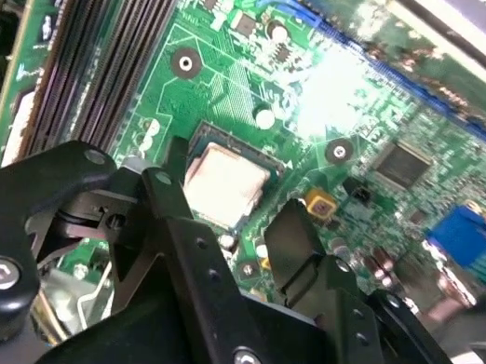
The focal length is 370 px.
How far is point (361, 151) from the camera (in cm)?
16.0
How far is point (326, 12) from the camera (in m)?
0.109
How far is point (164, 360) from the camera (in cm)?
6.3
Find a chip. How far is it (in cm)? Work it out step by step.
Location: (399, 166)
Opposite edges: (389, 183), (412, 149)
Span in the image = sqrt((412 - 389)^2 + (183 - 149)^2) = 41 px
Actual span ≈ 1.7 cm
Distance from the camera = focal length * actual span / span in the image = 370 * 1.7 / 41 = 15.3 cm
